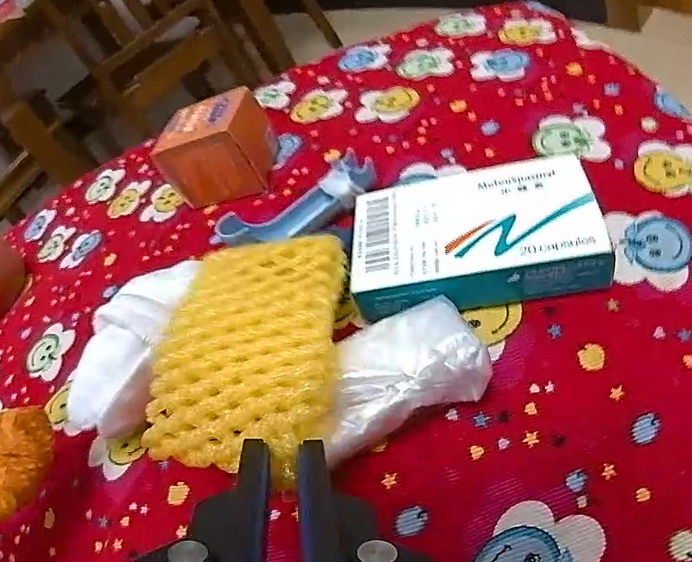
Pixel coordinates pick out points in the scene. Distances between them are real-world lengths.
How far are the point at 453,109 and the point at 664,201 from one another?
0.123m

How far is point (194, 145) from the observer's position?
241 millimetres

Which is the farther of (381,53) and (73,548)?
(381,53)

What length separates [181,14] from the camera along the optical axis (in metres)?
1.056

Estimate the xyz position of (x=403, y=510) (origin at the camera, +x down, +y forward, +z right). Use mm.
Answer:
(65, 134, 18)

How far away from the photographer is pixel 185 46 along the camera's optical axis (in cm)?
109.9

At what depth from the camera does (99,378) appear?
0.164 m

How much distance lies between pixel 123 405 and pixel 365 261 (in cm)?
9.9

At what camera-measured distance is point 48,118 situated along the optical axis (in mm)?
1166

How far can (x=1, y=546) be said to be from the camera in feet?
0.553

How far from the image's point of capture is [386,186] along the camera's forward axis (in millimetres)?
230

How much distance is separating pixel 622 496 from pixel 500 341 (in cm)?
6.4

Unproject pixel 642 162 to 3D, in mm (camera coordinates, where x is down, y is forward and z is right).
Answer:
(-52, 184, 127)

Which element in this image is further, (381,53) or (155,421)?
(381,53)

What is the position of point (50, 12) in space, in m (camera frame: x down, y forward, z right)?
(-0.581, 0.813, -0.590)

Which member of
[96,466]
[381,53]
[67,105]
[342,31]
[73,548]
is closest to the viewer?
[73,548]

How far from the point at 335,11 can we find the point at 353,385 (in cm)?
223.3

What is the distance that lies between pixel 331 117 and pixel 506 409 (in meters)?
0.208

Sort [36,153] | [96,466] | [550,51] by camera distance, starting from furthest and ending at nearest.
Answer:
[36,153] → [550,51] → [96,466]

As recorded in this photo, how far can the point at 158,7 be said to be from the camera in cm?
101.5

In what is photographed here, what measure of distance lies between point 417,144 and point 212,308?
0.139m

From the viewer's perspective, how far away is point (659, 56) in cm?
112.8

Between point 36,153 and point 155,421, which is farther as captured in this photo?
point 36,153
